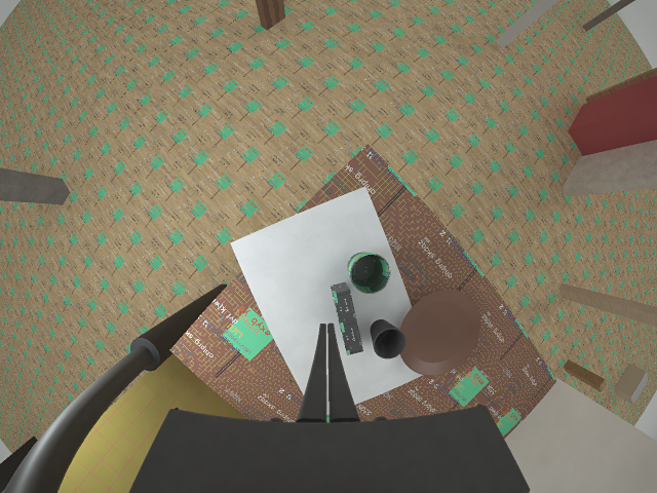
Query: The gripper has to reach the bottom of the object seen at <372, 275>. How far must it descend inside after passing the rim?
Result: 94 millimetres
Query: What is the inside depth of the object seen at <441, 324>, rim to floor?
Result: 13 millimetres
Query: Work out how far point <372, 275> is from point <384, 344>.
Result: 150 millimetres
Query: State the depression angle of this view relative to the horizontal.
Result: 85°
